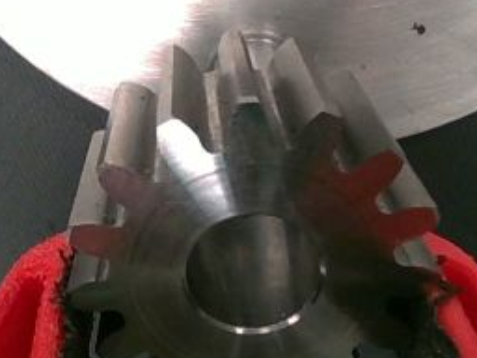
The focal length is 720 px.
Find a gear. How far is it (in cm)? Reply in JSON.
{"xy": [250, 217], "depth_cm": 8.0}
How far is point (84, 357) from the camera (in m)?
0.08
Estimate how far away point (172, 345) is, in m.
0.08
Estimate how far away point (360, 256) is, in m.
0.08
